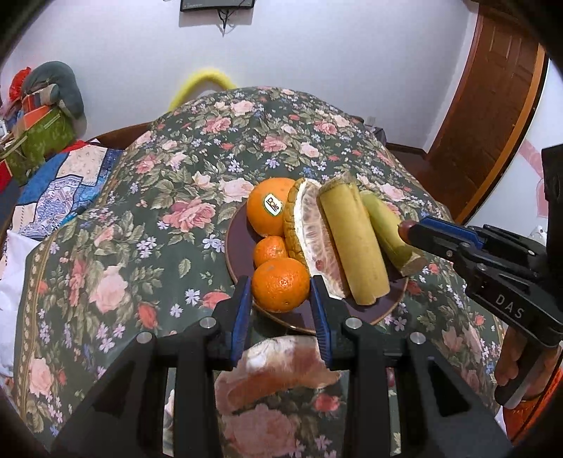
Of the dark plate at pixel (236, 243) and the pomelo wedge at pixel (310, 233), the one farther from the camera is the dark plate.
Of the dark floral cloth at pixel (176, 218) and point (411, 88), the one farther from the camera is point (411, 88).
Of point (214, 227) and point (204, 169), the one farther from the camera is point (204, 169).
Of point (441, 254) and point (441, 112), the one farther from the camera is point (441, 112).
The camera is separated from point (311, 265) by 165 mm.
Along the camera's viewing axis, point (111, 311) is 130 mm out.
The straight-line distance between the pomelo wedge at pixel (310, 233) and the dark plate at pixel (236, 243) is 75 mm.
